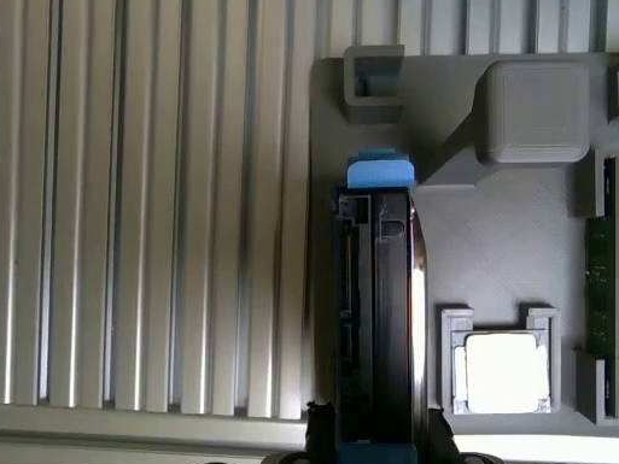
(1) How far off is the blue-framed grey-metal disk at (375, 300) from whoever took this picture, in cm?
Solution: Approximately 11.8 cm.
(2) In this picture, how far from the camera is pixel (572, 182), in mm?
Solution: Maybe 258 mm.
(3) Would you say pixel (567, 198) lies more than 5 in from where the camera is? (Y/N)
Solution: Y
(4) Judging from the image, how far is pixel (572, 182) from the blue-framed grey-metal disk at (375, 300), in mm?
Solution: 197 mm or so.
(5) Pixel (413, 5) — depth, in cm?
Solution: About 27.6 cm from the camera.
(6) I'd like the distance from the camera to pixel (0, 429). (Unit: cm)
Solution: 29.5 cm or so.
